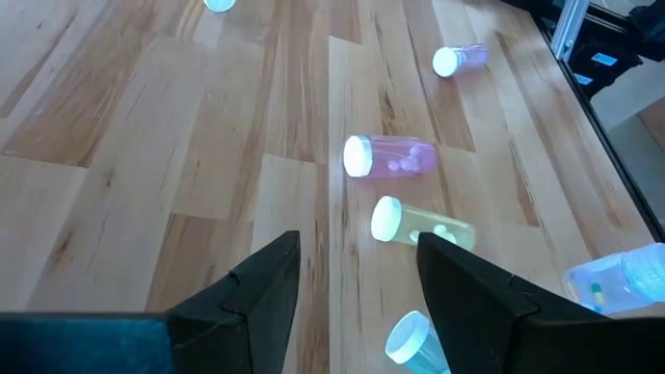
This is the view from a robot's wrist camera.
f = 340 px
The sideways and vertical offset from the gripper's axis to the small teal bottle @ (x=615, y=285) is 167 millimetres right and 73 millimetres down.
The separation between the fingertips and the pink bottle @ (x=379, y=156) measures 111 millimetres.
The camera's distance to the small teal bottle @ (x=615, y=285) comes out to 210 millimetres.
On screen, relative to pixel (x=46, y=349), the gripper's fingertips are higher.
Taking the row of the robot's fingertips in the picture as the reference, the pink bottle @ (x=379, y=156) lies above it.
